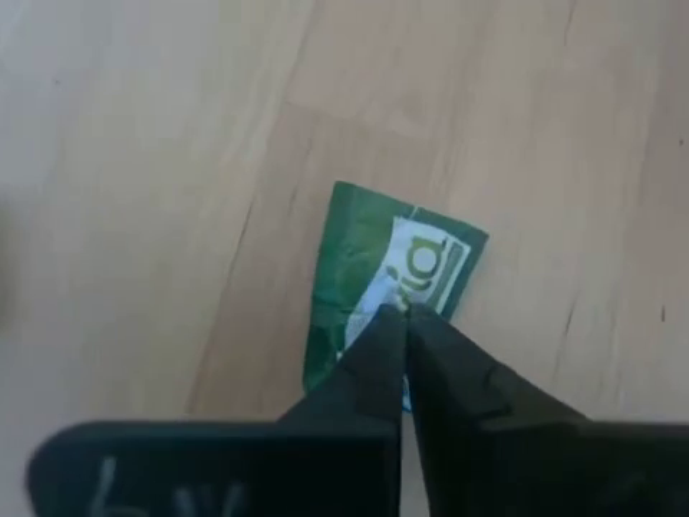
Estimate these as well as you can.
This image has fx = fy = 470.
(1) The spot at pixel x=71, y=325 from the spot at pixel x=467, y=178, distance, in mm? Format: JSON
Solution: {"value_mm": 98}
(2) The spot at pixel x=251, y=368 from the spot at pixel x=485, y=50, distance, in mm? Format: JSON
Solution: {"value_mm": 98}
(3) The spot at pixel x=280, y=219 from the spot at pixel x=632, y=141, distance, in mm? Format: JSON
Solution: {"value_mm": 92}
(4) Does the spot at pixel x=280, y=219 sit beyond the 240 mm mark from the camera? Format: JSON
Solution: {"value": false}
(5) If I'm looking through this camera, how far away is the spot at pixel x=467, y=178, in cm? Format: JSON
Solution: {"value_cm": 11.4}
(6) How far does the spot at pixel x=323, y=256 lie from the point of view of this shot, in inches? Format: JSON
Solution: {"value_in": 4.3}
